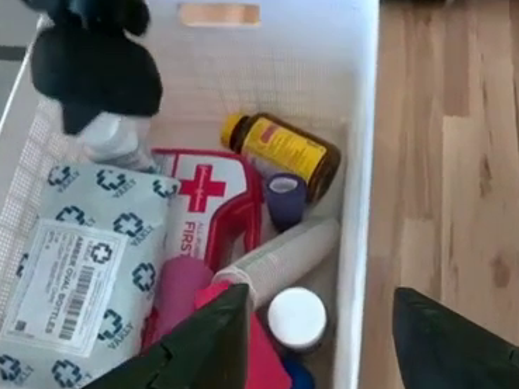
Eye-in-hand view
Query: distance camera the purple roll at column 286, row 186
Options: 268 mm | 1474 mm | 473 mm | 835 mm
Result: 473 mm
Query: Where does the purple roll at column 286, row 186 sit laterally compared with the fingertips?
Result: 13 mm left
